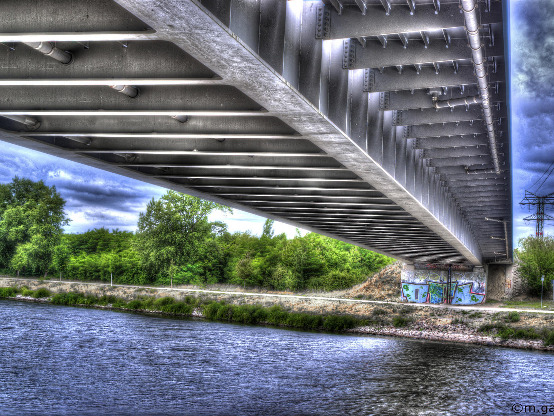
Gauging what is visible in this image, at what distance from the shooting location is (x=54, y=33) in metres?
5.76

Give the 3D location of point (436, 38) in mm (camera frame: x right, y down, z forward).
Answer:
(2459, -2601, 7262)

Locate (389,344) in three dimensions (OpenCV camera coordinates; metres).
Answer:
(7.66, 9.29, 32.24)

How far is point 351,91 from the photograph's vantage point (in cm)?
909

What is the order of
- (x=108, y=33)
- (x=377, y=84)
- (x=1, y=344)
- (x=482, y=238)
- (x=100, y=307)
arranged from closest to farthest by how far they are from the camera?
(x=108, y=33) < (x=377, y=84) < (x=1, y=344) < (x=482, y=238) < (x=100, y=307)

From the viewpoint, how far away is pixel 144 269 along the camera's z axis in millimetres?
66628

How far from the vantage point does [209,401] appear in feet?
53.3

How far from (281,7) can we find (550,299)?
60271mm

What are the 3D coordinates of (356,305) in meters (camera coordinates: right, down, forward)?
(7.29, 8.95, 43.27)

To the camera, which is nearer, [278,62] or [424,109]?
[278,62]

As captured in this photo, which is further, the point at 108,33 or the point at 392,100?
the point at 392,100

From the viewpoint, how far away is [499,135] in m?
11.5

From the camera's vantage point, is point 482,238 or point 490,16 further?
point 482,238

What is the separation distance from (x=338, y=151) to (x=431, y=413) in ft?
36.5

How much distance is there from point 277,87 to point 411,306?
39.0 meters

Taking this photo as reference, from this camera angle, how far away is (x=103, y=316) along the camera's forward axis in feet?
133

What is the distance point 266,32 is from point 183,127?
4.22 metres

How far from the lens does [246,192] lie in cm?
1657

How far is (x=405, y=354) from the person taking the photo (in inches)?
1112

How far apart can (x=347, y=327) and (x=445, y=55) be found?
1338 inches

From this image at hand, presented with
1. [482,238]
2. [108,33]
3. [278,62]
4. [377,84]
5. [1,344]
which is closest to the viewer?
[108,33]

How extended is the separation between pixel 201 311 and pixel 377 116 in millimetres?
36948

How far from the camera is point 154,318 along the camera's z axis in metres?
40.7
